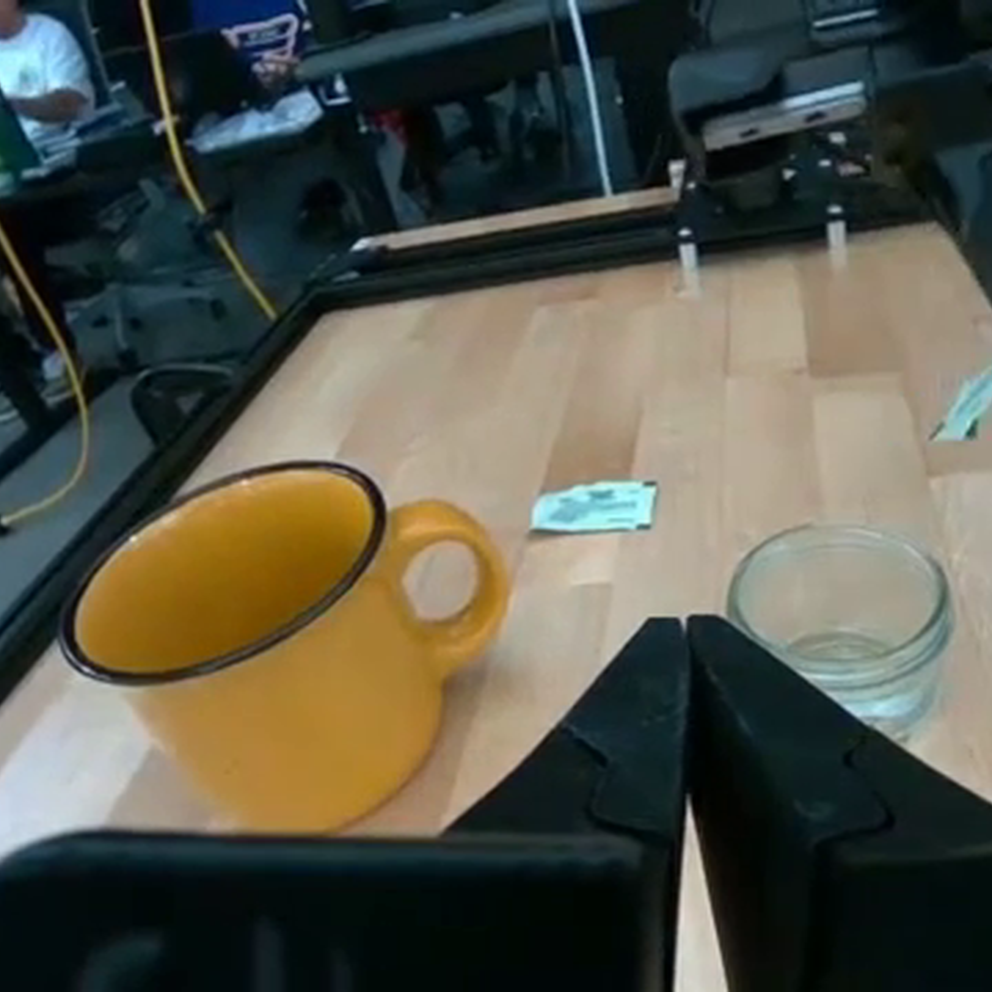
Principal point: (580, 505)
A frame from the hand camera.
where is the yellow mug relative to the camera? answer as x, y, z in meters, using x right, y down, z forward.
(-0.136, 0.043, 0.351)

What is the position of the cup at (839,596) expressed in the camera frame? Axes: x right, y down, z forward. Answer in meters.
(0.094, 0.033, 0.327)

